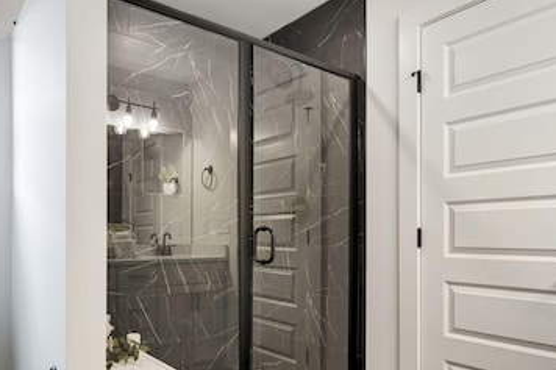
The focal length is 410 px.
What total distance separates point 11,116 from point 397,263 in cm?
219

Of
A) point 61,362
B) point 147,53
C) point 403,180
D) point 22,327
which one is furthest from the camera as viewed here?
point 403,180

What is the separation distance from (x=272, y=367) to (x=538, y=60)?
73.4 inches

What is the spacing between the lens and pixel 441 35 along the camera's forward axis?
7.51 ft

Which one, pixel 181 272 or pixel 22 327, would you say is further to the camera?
pixel 181 272

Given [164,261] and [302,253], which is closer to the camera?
[164,261]

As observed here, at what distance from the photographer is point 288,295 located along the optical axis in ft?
7.70

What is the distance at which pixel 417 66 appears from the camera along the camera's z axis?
2353 millimetres

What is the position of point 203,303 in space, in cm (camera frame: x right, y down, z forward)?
(-41, 65, 216)

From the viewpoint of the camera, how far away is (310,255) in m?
2.45

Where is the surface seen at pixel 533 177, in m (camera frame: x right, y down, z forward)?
(1.03, -0.01, 1.96)

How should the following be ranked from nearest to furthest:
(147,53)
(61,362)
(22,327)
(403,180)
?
1. (61,362)
2. (22,327)
3. (147,53)
4. (403,180)

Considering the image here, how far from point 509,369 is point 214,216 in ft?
4.83

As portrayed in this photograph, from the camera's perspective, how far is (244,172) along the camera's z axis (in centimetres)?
206

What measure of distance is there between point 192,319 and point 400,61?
1.77 metres

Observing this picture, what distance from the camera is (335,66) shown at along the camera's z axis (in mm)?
2704

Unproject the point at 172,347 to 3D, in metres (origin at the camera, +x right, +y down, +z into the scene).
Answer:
(-0.58, 0.89, 2.12)

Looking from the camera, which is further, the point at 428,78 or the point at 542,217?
the point at 428,78

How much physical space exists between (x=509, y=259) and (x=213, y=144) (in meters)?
1.44

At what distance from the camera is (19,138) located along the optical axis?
1.82m

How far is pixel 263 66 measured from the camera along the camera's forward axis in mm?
2216

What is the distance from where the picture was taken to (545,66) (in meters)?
1.98

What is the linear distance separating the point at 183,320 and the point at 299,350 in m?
0.71
